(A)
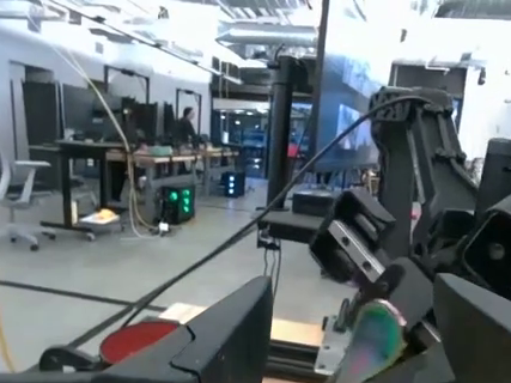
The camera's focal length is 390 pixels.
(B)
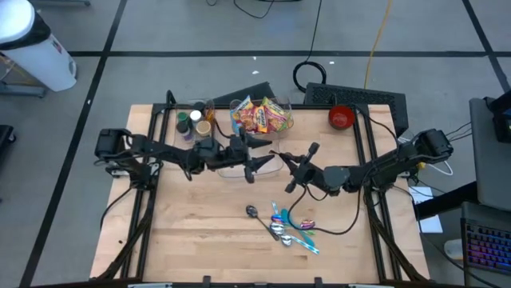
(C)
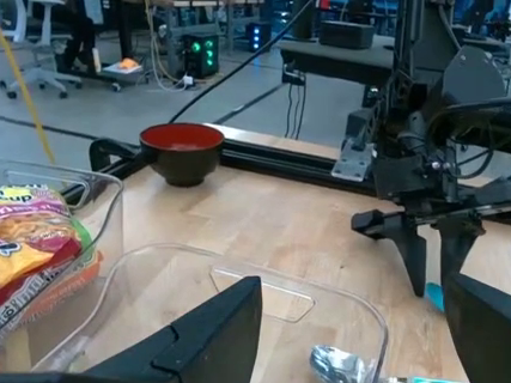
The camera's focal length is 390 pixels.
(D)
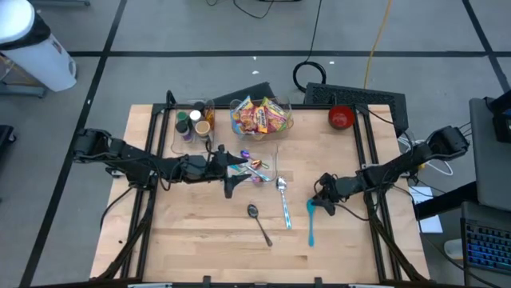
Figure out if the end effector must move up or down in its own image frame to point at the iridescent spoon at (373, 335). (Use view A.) down
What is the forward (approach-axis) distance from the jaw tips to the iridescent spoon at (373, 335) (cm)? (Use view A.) 4.9
